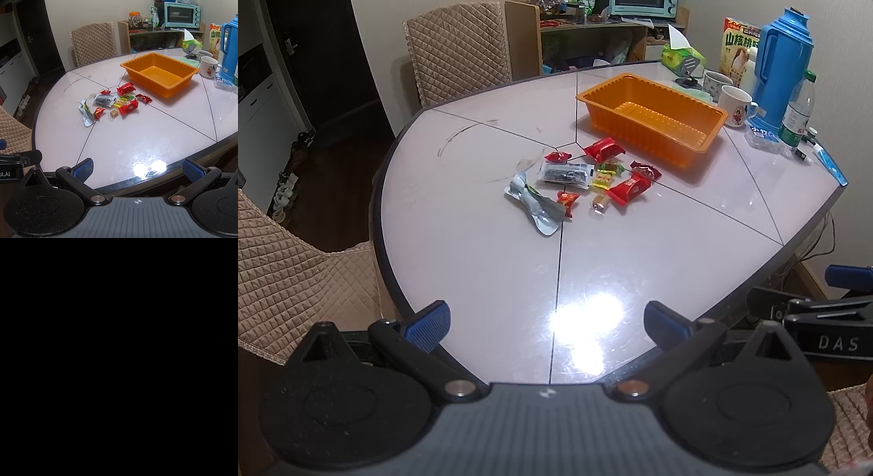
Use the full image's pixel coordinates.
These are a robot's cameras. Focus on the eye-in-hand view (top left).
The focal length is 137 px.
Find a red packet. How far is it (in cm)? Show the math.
Pixel: (128, 107)
Endpoints: (119, 112), (138, 102)
Apparent size = sqrt((138 - 119)^2 + (112 - 102)^2) = 21 px
True size ≈ 6.7 cm
Depth = focal length * true size / apparent size = 137 * 6.7 / 21 = 43.7 cm
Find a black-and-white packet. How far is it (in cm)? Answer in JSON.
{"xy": [103, 100], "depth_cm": 46.4}
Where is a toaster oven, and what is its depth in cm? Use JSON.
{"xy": [182, 13], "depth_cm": 104.5}
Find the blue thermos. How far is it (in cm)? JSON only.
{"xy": [233, 47], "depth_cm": 42.3}
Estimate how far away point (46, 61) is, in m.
2.30
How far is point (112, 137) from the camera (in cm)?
39.0
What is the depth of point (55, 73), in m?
2.41
